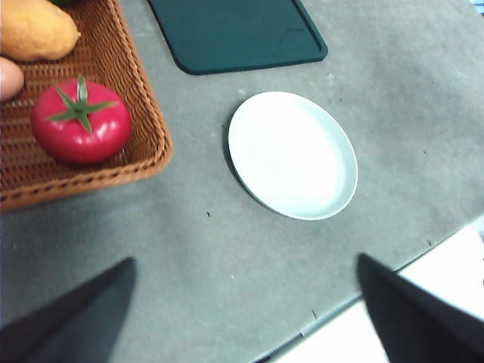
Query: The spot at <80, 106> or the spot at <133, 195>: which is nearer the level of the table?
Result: the spot at <133, 195>
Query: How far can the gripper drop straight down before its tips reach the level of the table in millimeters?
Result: 238 millimetres
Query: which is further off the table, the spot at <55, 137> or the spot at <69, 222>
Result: the spot at <55, 137>
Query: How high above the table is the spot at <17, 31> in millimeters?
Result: 62 millimetres
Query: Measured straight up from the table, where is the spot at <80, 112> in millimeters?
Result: 80 millimetres
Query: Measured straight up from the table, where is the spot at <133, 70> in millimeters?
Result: 63 millimetres
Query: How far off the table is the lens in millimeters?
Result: 353 millimetres
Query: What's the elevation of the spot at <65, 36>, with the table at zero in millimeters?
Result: 53 millimetres
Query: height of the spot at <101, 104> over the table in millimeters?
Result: 82 millimetres
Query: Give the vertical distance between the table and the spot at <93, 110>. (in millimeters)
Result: 81 millimetres
